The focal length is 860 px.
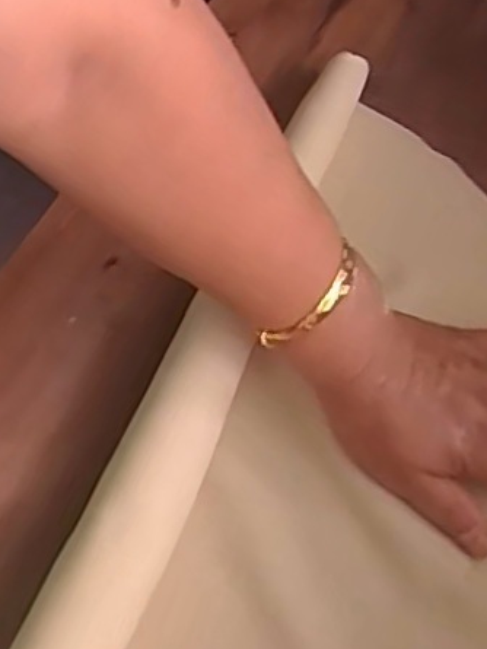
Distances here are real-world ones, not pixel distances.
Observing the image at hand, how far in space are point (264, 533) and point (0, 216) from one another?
1.006 meters

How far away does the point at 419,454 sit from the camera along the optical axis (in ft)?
1.337

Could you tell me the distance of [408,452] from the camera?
1.341 feet

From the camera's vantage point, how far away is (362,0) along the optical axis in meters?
0.550

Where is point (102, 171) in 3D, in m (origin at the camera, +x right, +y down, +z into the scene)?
(-0.051, -0.055, 0.304)

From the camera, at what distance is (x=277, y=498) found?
42.1 cm

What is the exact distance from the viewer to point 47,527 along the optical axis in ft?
1.387

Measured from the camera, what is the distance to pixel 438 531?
42.3 cm

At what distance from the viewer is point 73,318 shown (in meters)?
0.456

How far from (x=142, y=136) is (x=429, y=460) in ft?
0.686

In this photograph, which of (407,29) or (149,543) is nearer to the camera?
(149,543)

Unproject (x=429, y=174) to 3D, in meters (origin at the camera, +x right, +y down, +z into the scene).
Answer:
(0.111, -0.090, 0.508)

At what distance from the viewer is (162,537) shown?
1.254 feet

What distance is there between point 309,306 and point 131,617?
0.147 m

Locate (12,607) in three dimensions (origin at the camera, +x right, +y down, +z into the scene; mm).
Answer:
(-103, 124, 408)

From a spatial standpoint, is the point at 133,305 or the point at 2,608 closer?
the point at 2,608

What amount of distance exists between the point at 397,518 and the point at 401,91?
0.255 metres

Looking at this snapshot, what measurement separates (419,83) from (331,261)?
20.7cm

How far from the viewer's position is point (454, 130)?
0.512 meters

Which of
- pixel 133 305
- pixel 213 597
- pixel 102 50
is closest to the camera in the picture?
pixel 102 50

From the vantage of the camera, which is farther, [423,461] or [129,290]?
[129,290]

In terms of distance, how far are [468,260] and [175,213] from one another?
218mm

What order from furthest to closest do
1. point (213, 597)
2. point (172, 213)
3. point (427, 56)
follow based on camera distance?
point (427, 56) > point (213, 597) > point (172, 213)
